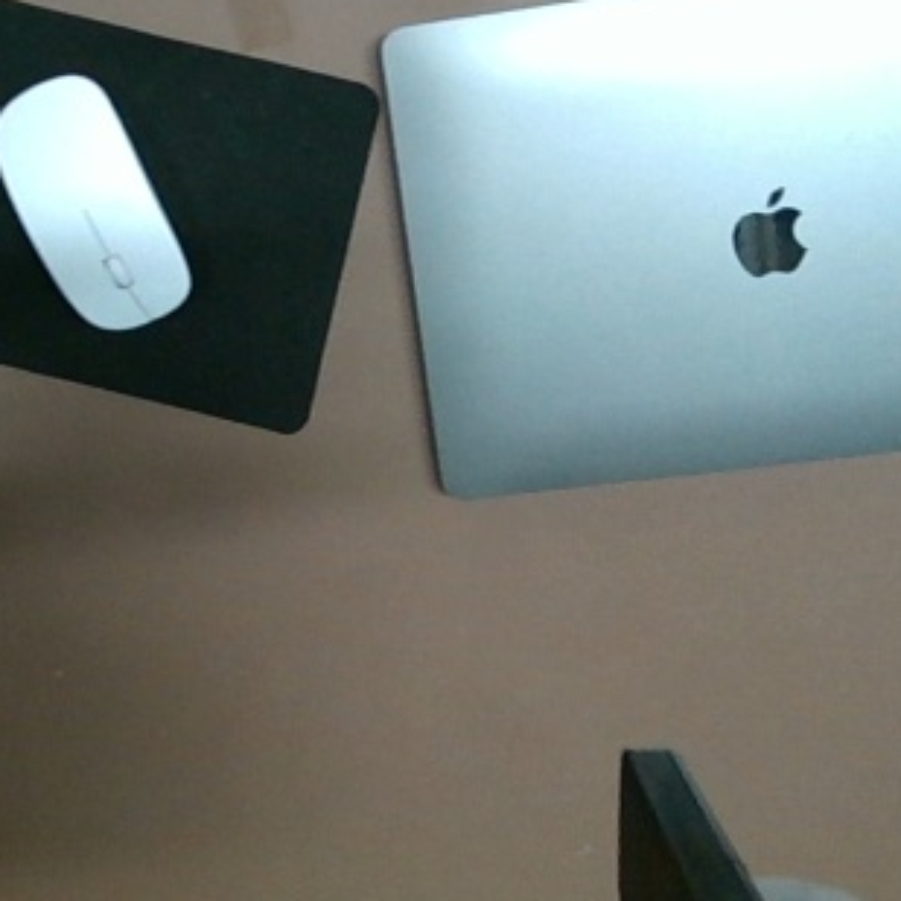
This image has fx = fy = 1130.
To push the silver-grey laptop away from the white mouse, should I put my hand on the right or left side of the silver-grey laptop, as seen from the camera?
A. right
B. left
B.
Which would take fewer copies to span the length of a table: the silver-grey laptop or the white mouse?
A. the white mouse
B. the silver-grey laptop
B.
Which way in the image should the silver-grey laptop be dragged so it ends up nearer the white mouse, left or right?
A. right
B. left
B.
